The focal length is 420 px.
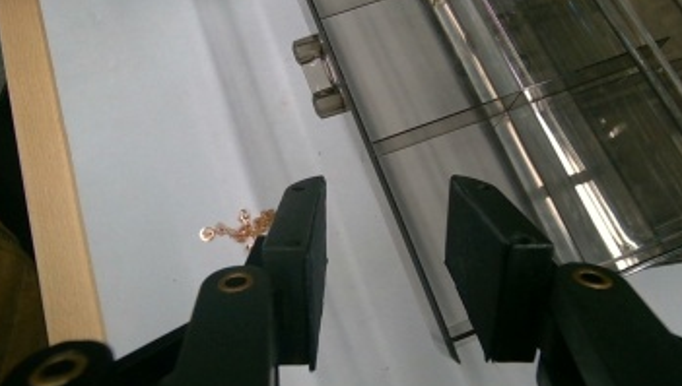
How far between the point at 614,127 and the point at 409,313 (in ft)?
0.414

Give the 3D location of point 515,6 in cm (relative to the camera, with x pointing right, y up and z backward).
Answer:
(8.4, 9.0, -19.8)

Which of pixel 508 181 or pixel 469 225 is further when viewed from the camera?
pixel 508 181

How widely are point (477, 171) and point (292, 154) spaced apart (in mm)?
106

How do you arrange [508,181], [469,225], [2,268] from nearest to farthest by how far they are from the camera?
[469,225]
[508,181]
[2,268]

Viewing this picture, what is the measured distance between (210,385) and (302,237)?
31 millimetres

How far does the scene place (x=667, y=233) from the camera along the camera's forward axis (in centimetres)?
15.7

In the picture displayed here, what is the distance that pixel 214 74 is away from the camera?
0.811 feet

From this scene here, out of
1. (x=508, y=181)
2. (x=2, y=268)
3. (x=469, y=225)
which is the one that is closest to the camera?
(x=469, y=225)

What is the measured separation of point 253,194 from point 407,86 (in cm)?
11.2

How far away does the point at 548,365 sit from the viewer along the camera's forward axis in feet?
0.232

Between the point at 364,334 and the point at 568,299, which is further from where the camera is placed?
the point at 364,334

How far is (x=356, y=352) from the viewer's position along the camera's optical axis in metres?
0.209

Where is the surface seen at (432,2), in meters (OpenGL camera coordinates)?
(0.057, 0.119, -0.259)

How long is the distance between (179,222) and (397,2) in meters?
0.192

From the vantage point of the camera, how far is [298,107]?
245mm

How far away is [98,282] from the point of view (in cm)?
21.1

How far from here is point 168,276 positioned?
21.4 centimetres

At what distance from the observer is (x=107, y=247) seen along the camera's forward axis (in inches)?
8.49

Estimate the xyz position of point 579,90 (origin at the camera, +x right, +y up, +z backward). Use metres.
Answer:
(0.103, 0.044, -0.177)

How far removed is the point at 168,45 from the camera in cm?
25.0
